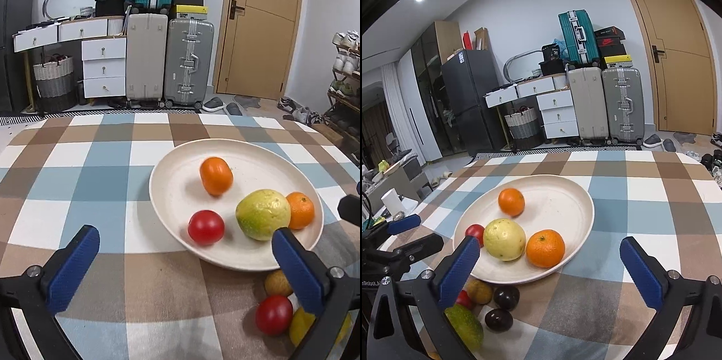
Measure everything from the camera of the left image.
farther of the orange fruit at 216,175 and the yellow fruit at 300,326 - the orange fruit
Euclidean the red tomato at 206,227–the cream plate at 170,205 - 58 mm
distance the brownish fruit at 276,282 to the counter at 97,171 - 237 mm
farthest of the yellow-green guava at 262,214 and the counter at 97,171 - the counter
